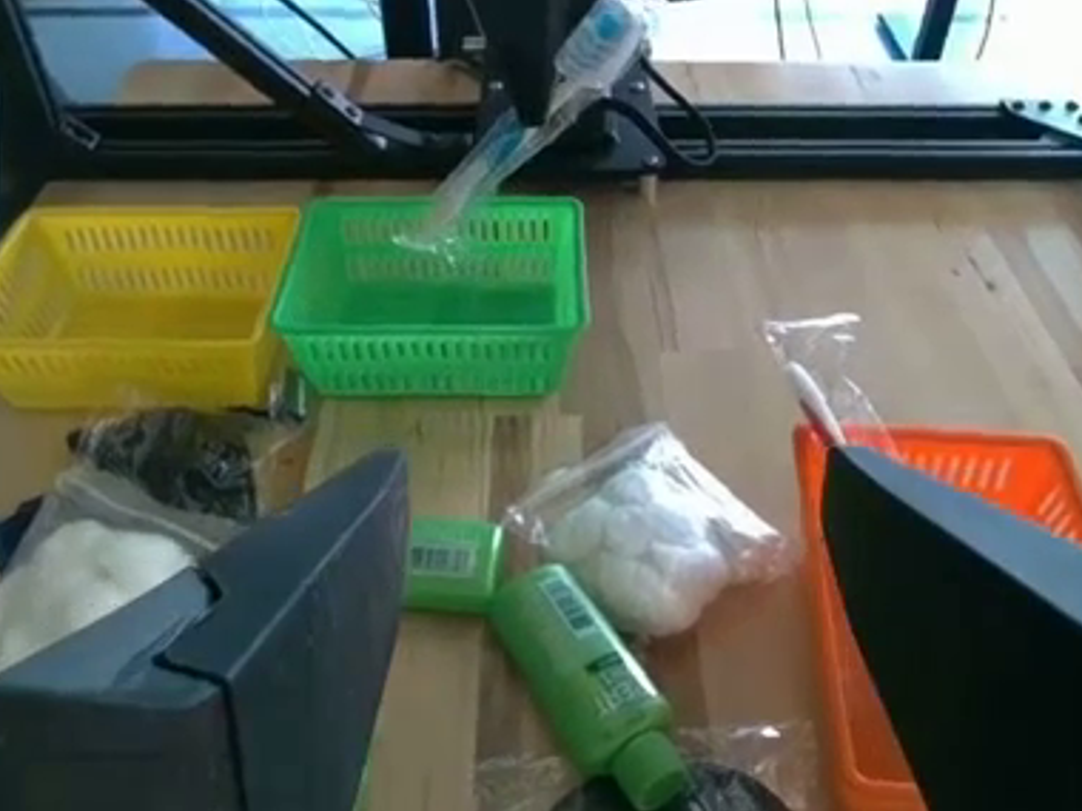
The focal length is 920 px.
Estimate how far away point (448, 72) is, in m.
0.735
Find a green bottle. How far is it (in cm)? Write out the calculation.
Position in the image: (599, 701)
Edge pixels: (551, 720), (634, 660)
Apparent size = √((634 − 551)² + (720 − 660)²) = 102 px
Real size ≈ 3.7 cm
Distance = focal length × real size ÷ apparent size = 920 × 3.7 ÷ 102 = 33.4 cm
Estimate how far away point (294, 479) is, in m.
0.430
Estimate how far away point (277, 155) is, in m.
0.620
